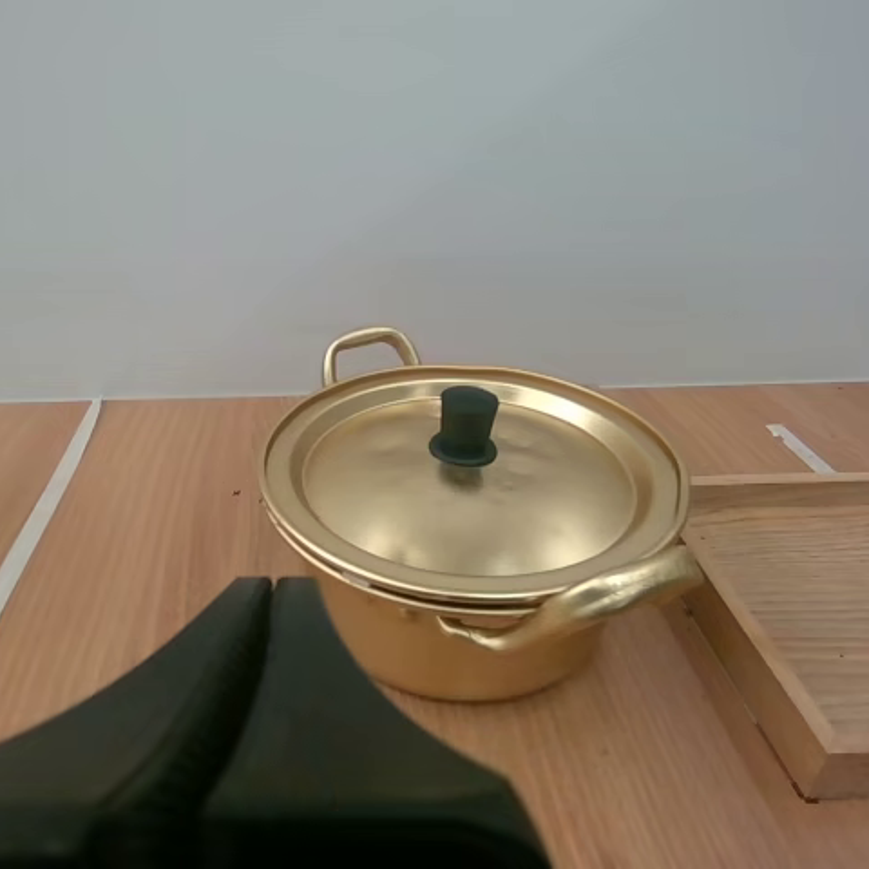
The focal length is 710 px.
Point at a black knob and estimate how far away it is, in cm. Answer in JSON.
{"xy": [466, 426], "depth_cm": 27.0}
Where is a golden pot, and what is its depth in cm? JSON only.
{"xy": [477, 544], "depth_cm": 24.3}
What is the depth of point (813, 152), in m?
0.425
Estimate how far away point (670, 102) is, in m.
0.406
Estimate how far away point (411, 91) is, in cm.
39.8
